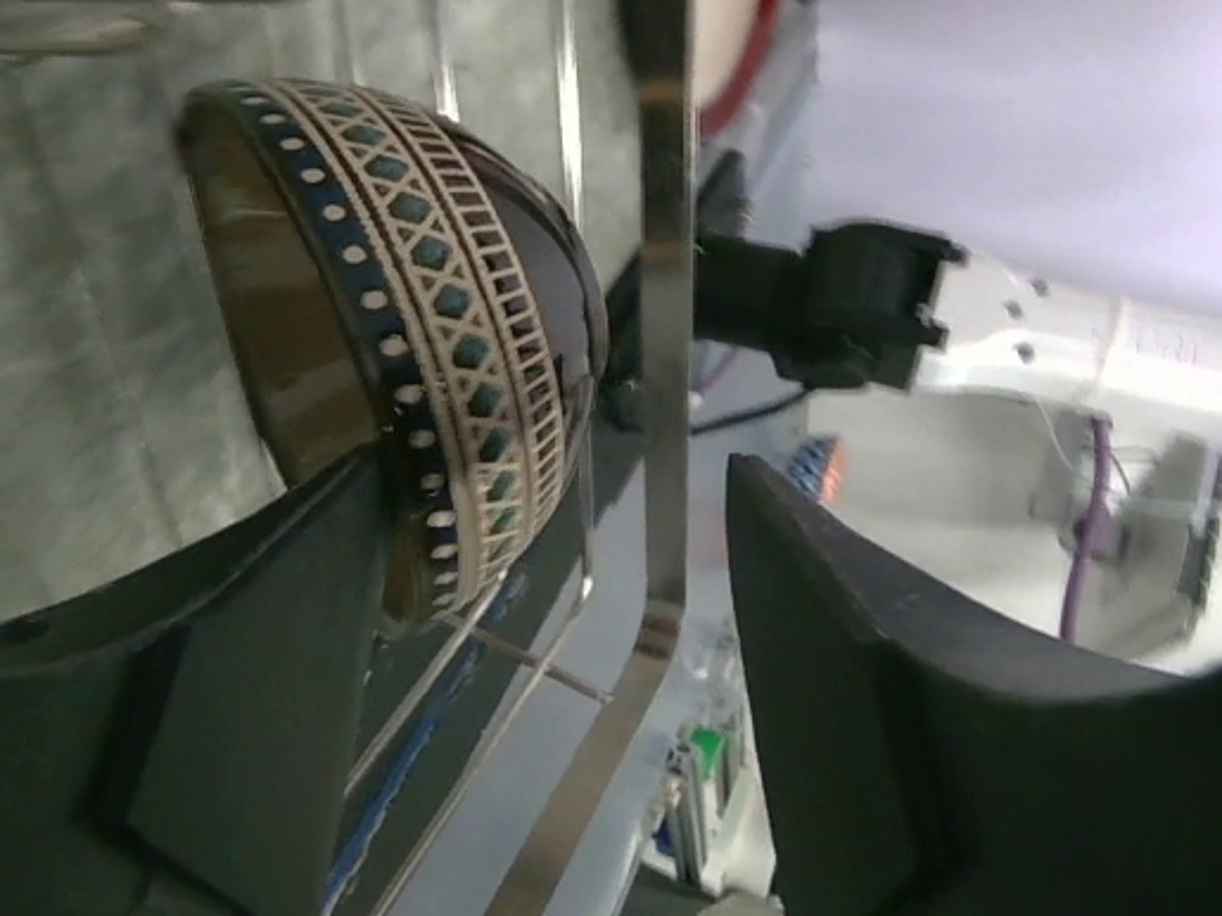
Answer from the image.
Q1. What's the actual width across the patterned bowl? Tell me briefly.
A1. Probably around 64 mm.

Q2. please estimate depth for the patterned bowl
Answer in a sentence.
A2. It's about 139 mm away.

